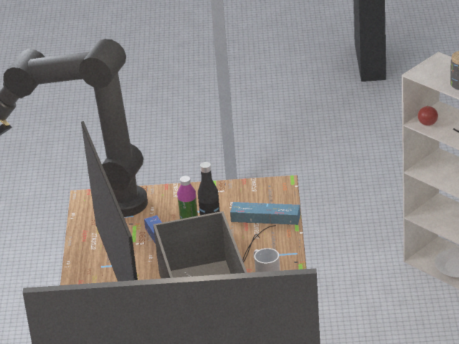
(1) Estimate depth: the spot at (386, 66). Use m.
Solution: 7.0 m.
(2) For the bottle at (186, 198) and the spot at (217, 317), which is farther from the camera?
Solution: The bottle at (186, 198).
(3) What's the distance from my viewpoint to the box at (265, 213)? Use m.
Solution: 4.7 m.
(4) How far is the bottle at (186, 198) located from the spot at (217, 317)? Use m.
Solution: 0.8 m.
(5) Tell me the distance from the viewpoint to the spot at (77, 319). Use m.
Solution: 3.9 m.
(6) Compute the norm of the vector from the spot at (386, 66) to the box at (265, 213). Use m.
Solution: 2.5 m.
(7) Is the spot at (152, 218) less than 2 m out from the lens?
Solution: Nope.
